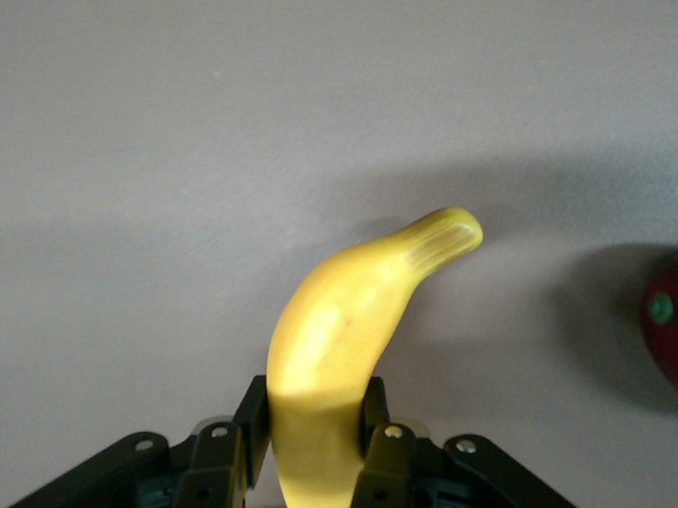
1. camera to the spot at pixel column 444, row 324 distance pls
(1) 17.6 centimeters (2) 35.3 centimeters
1
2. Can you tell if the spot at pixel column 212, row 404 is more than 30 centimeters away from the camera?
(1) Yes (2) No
2
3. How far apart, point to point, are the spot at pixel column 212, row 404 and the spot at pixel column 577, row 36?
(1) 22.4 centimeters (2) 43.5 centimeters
1
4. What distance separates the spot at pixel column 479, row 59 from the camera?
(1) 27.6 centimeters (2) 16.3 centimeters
2
